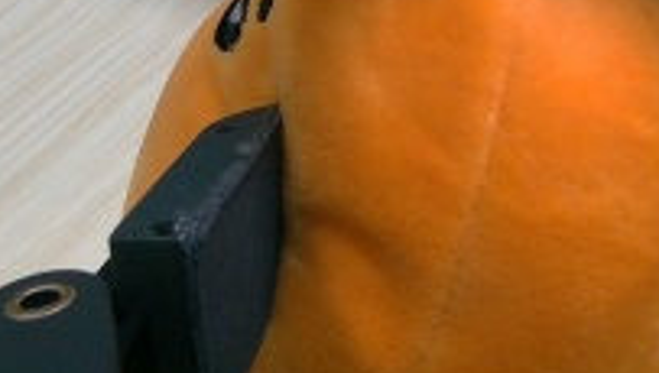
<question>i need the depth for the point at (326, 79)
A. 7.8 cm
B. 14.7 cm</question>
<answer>A</answer>
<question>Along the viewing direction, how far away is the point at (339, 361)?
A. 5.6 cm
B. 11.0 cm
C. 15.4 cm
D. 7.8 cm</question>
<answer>D</answer>
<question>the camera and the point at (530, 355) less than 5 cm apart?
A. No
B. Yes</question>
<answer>A</answer>
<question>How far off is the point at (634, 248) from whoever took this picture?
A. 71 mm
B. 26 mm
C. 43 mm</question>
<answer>A</answer>
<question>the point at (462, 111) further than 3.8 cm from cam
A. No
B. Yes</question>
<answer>B</answer>
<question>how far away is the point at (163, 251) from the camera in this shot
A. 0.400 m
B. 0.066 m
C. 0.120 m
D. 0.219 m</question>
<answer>B</answer>
